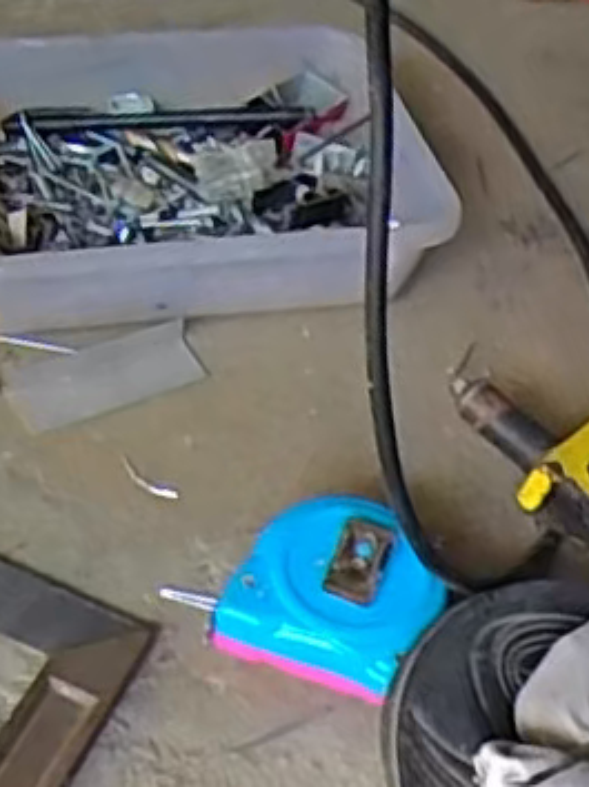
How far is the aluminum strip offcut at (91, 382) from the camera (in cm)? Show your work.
Edge pixels: (10, 405), (194, 350)
Physical size ≈ 8.0 cm
Size in the image = √((194 − 10)² + (405 − 350)²) = 192 px
Focal length ≈ 1240 px
Distance = focal length × physical size ÷ size in the image = 1240 × 8.0 ÷ 192 = 51.7 cm
